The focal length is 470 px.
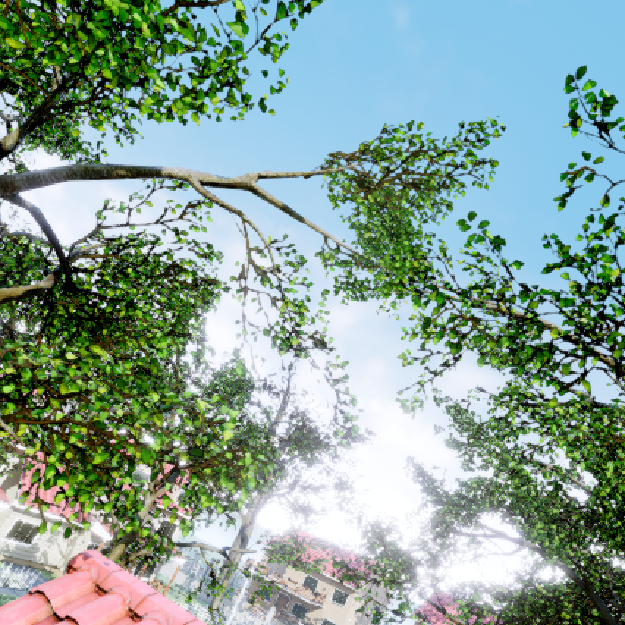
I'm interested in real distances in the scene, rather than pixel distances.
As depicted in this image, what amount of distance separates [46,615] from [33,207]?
4.78 meters

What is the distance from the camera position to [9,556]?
30.6 meters

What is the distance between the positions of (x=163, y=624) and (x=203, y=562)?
268 feet

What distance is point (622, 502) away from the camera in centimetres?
1033

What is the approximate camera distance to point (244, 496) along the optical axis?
14.4 feet

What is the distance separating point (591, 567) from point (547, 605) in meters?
4.36

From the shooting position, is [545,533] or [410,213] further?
[545,533]

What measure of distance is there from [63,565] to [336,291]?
27.1 metres

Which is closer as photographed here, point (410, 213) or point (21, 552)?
point (410, 213)

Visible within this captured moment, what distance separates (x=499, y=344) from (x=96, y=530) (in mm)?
33803

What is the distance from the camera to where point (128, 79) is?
12.3 feet

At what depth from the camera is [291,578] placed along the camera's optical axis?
5399 cm

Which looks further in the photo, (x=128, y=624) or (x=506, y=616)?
(x=506, y=616)

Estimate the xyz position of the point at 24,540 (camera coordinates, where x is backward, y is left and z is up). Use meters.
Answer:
(-31.21, 17.93, -14.50)

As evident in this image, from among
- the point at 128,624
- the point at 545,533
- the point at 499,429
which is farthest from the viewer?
the point at 499,429

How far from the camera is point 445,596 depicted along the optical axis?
160ft

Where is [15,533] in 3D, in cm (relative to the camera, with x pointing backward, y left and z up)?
(-3081, 1820, -1382)

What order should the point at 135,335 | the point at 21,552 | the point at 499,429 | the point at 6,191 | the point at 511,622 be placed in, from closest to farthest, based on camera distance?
the point at 135,335, the point at 6,191, the point at 511,622, the point at 499,429, the point at 21,552

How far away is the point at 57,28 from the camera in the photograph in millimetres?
3998

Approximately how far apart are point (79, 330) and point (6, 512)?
95.3 ft

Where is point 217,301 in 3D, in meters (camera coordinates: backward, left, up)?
(-8.37, 1.58, 0.17)

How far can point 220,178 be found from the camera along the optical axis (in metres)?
7.15

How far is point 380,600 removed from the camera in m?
54.9
